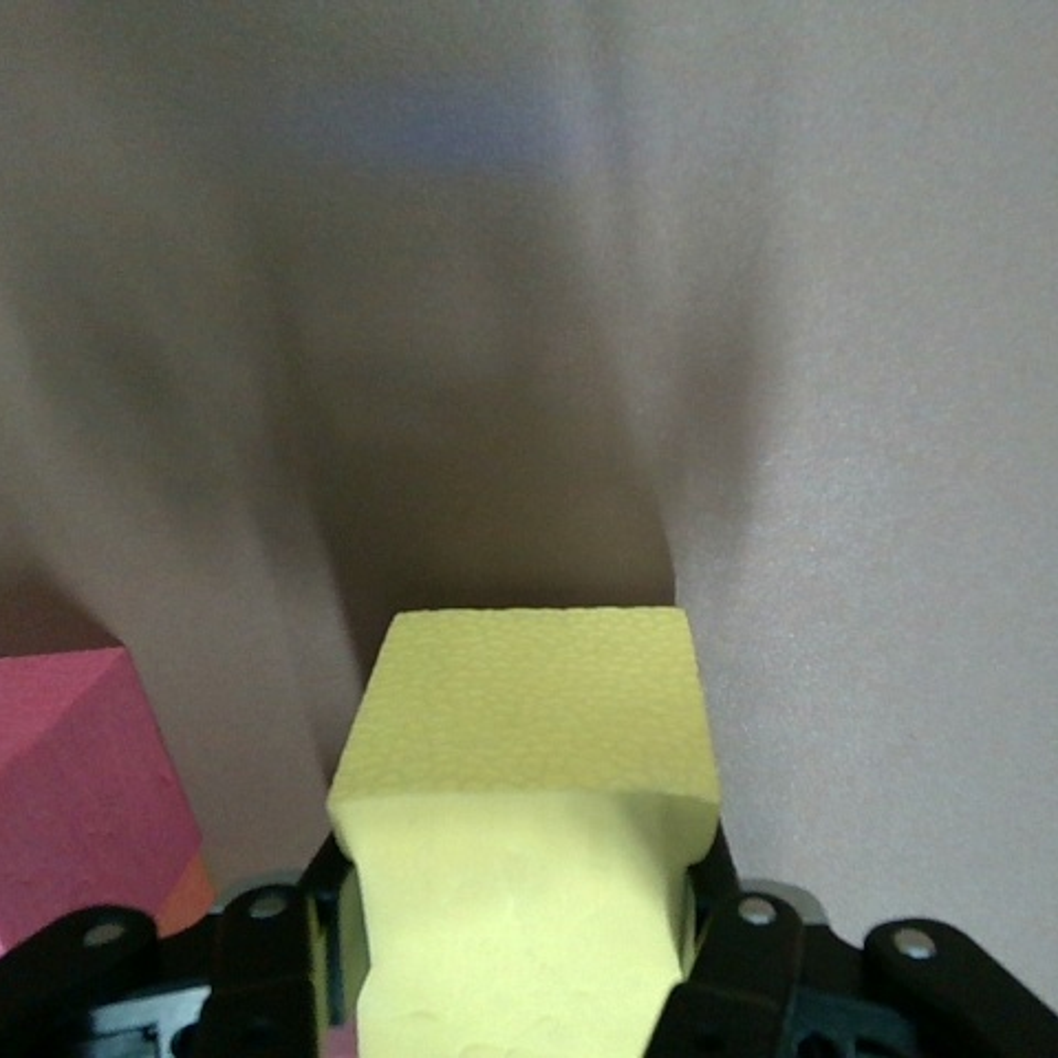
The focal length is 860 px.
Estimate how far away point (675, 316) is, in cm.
15.8
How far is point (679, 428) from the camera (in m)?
0.17
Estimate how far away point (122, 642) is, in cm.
19.3
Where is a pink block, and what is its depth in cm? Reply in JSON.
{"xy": [31, 803], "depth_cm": 16.2}
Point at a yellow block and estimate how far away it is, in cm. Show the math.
Pixel: (525, 799)
Edge pixels: (338, 833), (713, 833)
Size in the image = 713 - 338 = 375 px
Real size ≈ 5.6 cm
Distance = focal length * real size / size in the image = 860 * 5.6 / 375 = 12.8 cm
